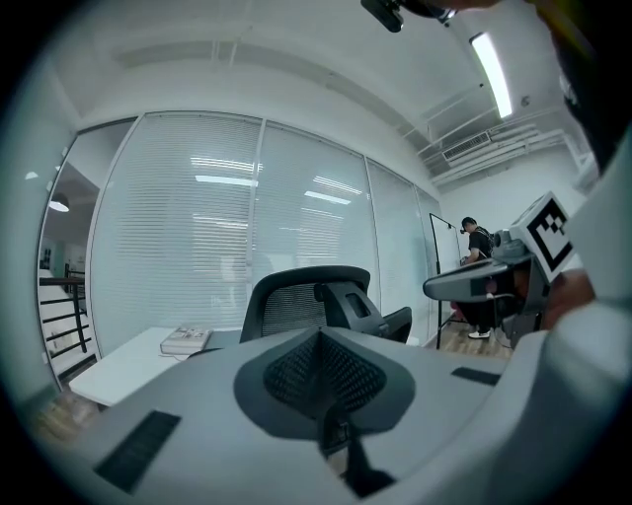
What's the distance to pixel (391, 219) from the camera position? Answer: About 1.448 m
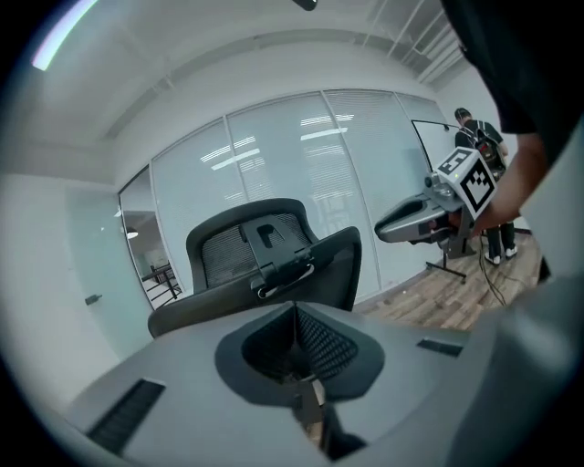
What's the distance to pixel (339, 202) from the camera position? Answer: About 1.203 m
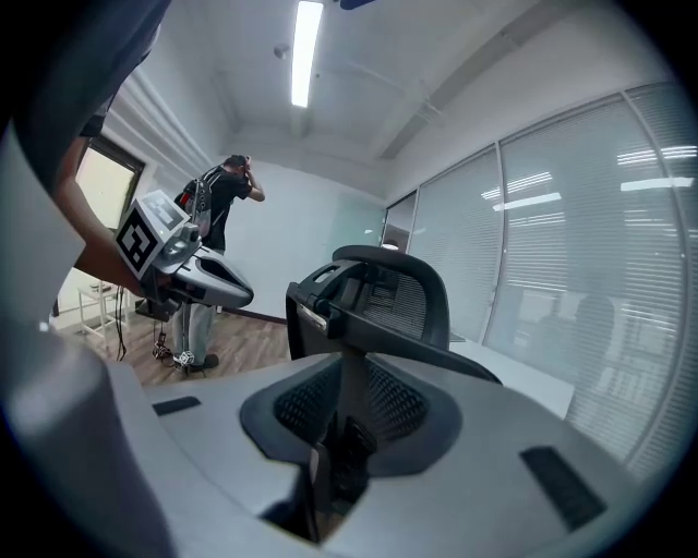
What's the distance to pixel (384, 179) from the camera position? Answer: About 2.645 m
